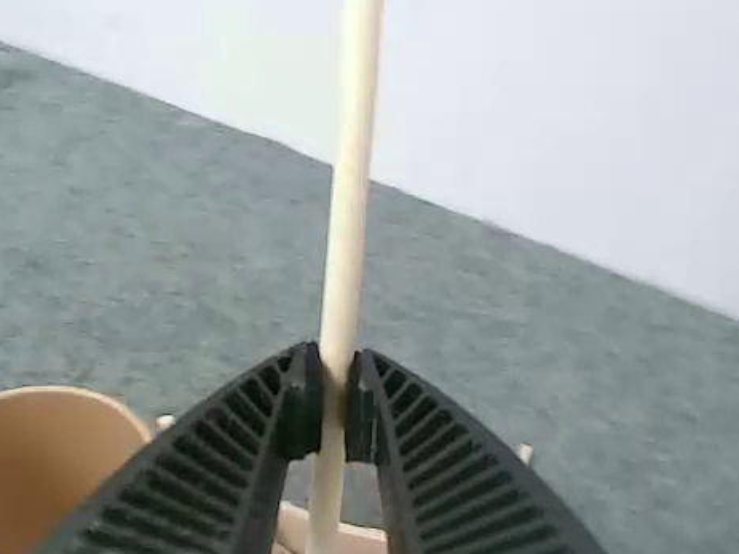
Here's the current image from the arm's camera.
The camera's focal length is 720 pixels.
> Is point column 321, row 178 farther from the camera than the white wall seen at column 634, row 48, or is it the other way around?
Point column 321, row 178.
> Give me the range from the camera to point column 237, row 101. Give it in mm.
About 620mm.
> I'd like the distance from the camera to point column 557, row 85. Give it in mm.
About 484mm.
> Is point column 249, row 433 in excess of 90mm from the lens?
Yep.
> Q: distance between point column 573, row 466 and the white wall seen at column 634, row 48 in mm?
About 260mm.
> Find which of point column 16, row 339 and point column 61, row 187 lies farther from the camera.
Point column 61, row 187.
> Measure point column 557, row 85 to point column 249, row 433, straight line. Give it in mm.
About 432mm.
